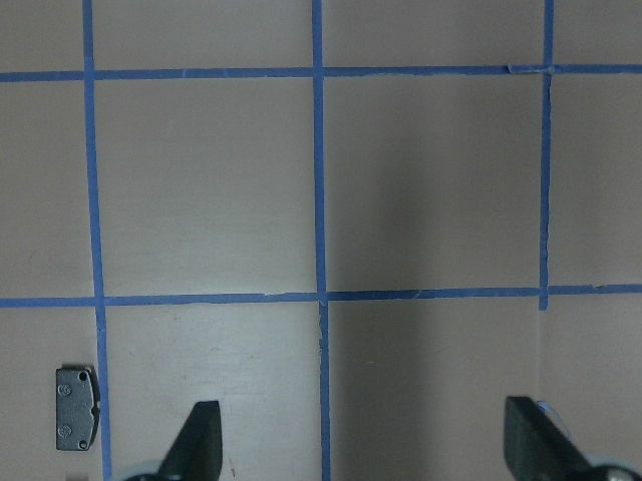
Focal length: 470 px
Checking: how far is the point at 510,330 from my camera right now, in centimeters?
51.2
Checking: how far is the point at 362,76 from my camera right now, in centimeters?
49.4
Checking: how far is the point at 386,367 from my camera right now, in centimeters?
51.2
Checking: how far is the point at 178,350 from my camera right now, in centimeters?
50.6
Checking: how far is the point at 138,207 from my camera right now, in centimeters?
49.7
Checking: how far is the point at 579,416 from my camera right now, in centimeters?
52.0
